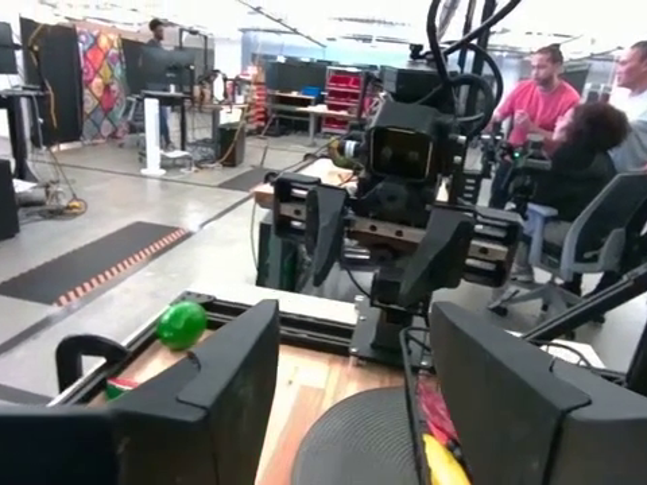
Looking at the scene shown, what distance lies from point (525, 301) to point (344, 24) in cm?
376.9

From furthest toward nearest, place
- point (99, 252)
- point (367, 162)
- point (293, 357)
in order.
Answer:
point (99, 252) > point (293, 357) > point (367, 162)

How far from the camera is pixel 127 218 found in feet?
12.797

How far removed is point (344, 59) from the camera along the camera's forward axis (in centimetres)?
519.8

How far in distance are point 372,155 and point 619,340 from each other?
2.784 m

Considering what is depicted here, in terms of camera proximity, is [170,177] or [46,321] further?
[170,177]

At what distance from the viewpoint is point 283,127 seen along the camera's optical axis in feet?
18.847

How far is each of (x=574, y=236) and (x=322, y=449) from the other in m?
2.104

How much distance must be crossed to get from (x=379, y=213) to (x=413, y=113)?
8.0 centimetres

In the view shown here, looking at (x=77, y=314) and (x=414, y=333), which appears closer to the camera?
(x=414, y=333)

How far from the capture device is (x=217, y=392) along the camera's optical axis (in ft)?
0.203

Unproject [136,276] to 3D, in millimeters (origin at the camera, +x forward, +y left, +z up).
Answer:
(2844, 1220, -225)

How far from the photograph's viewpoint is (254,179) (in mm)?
5524

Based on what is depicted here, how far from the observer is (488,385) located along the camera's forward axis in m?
0.077

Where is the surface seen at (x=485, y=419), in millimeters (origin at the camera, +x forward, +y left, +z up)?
(78, -29, -32)

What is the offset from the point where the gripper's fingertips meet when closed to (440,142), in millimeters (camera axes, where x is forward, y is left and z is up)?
(215, -76, 95)

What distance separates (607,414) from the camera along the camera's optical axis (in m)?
0.057

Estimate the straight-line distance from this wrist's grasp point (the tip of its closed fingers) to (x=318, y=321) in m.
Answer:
0.666

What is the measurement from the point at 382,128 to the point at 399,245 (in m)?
0.095

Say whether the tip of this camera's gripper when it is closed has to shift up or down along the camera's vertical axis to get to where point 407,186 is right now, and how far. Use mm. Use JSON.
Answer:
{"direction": "up", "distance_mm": 63}

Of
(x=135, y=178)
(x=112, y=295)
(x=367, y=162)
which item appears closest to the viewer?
(x=367, y=162)

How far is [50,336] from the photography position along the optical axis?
214.4 cm

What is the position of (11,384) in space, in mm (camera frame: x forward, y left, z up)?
(1788, 1296, -590)

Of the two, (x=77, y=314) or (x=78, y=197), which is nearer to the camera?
(x=77, y=314)

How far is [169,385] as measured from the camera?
6.3cm

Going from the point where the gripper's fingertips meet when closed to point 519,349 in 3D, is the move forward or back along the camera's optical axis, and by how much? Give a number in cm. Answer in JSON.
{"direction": "back", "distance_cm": 3.2}

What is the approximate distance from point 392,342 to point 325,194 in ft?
1.373
